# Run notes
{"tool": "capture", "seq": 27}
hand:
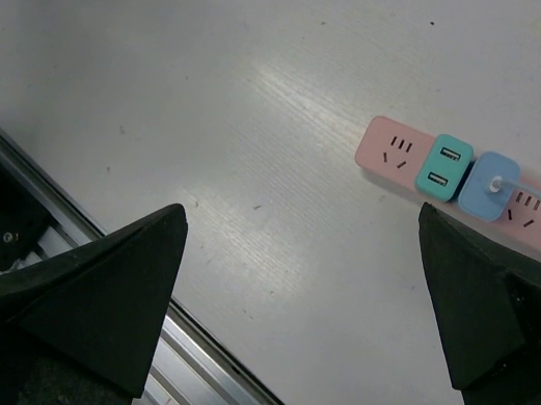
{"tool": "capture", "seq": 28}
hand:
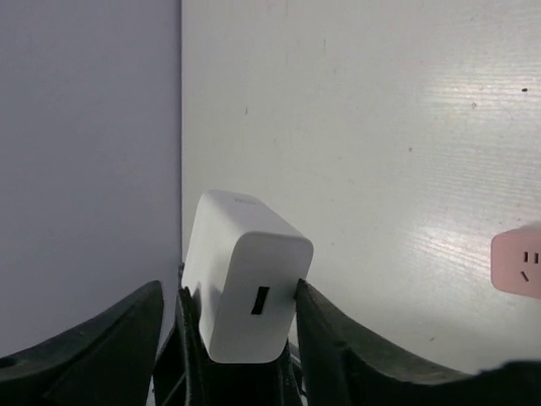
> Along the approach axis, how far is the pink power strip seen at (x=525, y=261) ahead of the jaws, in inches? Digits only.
3.3
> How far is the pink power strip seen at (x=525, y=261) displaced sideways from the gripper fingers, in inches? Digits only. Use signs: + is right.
+7.9
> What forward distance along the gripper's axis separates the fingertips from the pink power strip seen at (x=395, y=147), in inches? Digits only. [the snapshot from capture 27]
5.2
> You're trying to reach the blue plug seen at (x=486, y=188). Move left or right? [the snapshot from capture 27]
right
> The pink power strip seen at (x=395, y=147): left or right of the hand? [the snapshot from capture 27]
right
